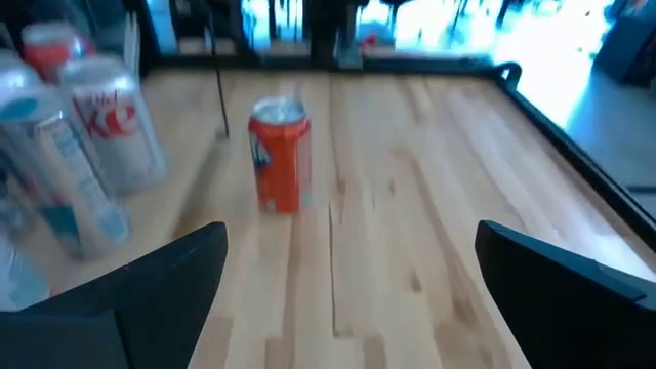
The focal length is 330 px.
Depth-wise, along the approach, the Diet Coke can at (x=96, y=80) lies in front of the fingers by 29.0 centimetres.
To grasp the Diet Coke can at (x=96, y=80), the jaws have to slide left.
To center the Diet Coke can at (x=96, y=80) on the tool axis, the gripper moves 26.5 centimetres left and 3.6 centimetres up.
